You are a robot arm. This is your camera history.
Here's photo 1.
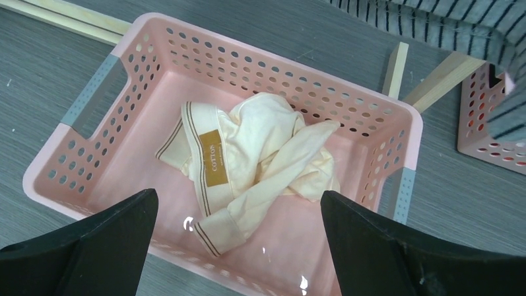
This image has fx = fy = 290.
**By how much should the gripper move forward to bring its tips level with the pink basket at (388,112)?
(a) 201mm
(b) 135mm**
(b)

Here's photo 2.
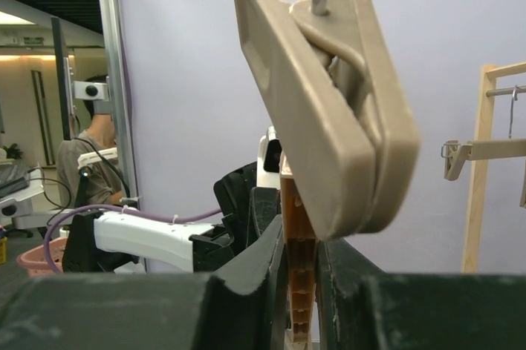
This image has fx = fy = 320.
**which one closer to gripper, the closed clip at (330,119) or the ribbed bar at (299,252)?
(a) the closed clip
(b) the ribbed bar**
(b)

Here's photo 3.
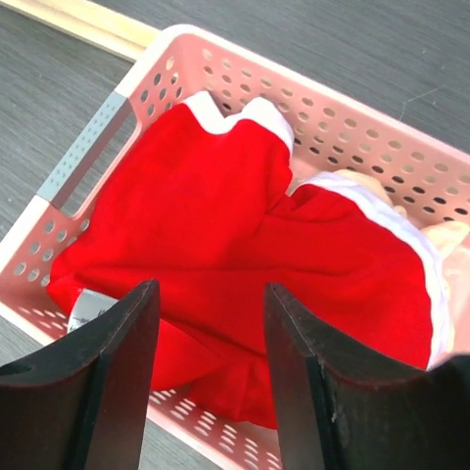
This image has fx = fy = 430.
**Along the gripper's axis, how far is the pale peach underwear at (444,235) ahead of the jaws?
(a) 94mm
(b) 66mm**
(a)

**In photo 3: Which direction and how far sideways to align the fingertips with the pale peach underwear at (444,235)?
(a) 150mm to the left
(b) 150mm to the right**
(b)

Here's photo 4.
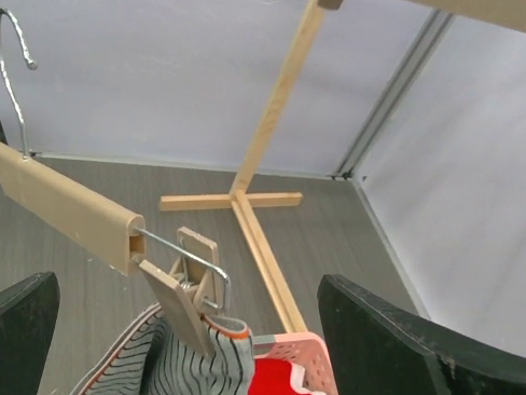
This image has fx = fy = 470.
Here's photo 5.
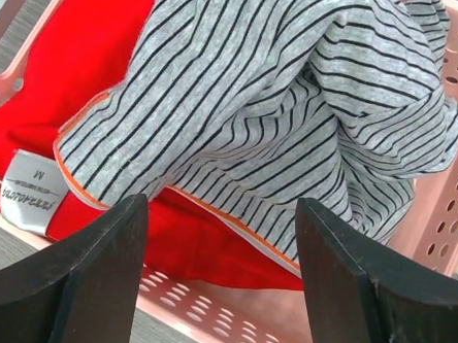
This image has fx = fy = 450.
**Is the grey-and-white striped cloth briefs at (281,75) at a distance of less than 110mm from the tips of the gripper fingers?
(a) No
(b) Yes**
(b)

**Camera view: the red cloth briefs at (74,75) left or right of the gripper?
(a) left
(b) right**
(a)

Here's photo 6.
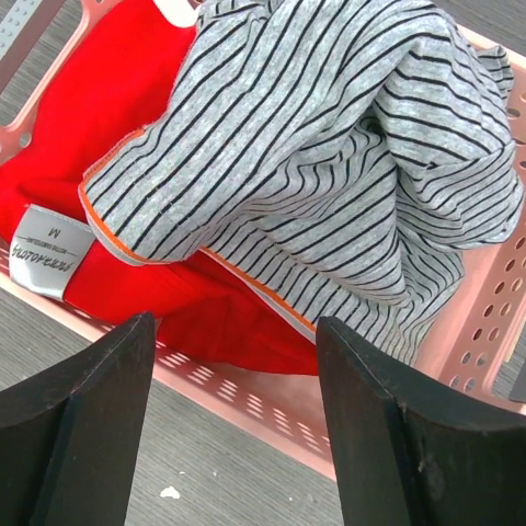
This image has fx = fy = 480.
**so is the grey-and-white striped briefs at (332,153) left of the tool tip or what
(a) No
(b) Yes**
(a)

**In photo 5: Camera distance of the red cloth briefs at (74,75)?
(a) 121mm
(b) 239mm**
(b)

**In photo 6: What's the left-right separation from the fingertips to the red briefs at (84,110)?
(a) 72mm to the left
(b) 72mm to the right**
(a)

